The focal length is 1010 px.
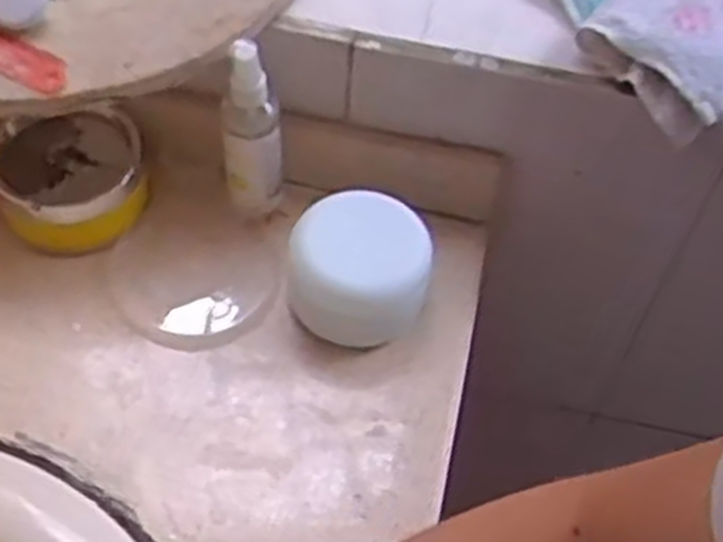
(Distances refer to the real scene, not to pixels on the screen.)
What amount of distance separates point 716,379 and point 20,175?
596 mm

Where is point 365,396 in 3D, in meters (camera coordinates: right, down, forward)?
(0.003, 0.079, 0.638)

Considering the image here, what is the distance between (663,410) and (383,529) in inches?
16.49

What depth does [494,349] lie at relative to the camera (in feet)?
2.88

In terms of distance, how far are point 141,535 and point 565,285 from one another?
0.38m

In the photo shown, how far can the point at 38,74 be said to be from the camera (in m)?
0.58

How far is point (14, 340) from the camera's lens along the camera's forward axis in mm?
642

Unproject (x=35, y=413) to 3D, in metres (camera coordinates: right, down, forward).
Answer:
(-0.201, 0.088, 0.620)

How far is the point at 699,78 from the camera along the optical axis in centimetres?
60.1

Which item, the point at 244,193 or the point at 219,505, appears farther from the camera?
the point at 244,193

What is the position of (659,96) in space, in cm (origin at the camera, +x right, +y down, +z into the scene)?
(17.8, -10.4, 60.2)

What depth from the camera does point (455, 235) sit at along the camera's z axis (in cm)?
73.2

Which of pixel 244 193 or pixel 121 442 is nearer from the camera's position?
pixel 121 442

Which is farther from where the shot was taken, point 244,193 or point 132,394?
point 244,193

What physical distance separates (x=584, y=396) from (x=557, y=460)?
3.81 inches

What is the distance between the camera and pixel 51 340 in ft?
2.12

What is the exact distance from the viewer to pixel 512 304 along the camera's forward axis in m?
0.82

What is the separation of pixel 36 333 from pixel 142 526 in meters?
0.15

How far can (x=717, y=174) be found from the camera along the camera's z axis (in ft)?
2.18

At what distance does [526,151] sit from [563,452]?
1.327 ft

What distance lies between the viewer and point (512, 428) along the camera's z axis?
0.96m
